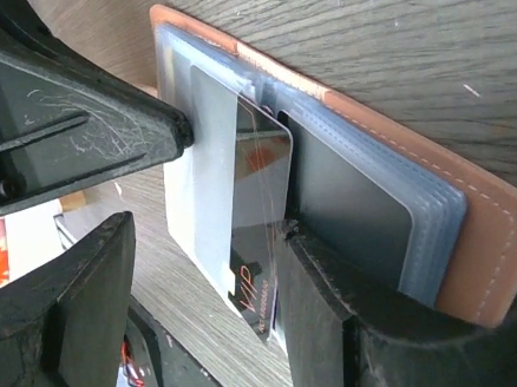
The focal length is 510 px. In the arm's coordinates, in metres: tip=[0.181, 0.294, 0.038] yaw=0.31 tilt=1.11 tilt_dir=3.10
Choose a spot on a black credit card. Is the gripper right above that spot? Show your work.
Black credit card: at (253, 275)
Spot straight below the gripper: (251, 214)
Offset right in the image ≈ 0.003 m
Offset up in the image ≈ -0.023 m
Image right, in the arm's axes = (cos(yaw), sin(yaw)) = (cos(0.31), sin(0.31)) = (0.952, 0.305)
Image up, in the arm's axes = (-sin(yaw), cos(yaw)) = (-0.305, 0.952)
Move = offset right × image right + offset up × image up = 0.003 × (0.952, 0.305) + (-0.023) × (-0.305, 0.952) = (0.010, -0.021) m
New position = tip + move = (0.181, 0.294) + (0.010, -0.021) = (0.191, 0.273) m
Length of the move = √(0.010² + (-0.021)²) = 0.023 m
Lined up (within 0.02 m)? 0.023 ≥ 0.02, so no
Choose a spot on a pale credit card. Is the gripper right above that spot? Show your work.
Pale credit card: at (198, 192)
Spot straight below the gripper: (251, 214)
Offset right in the image ≈ -0.032 m
Offset up in the image ≈ -0.011 m (measured parallel to the ground, though from here the point appears above the landing spot)
Image right, in the arm's axes = (cos(yaw), sin(yaw)) = (cos(0.31), sin(0.31)) = (0.952, 0.305)
Image up, in the arm's axes = (-sin(yaw), cos(yaw)) = (-0.305, 0.952)
Move = offset right × image right + offset up × image up = -0.032 × (0.952, 0.305) + (-0.011) × (-0.305, 0.952) = (-0.027, -0.020) m
New position = tip + move = (0.181, 0.294) + (-0.027, -0.020) = (0.154, 0.274) m
Length of the move = √((-0.027)² + (-0.020)²) = 0.034 m
Lined up (within 0.02 m)? 0.034 ≥ 0.02, so no
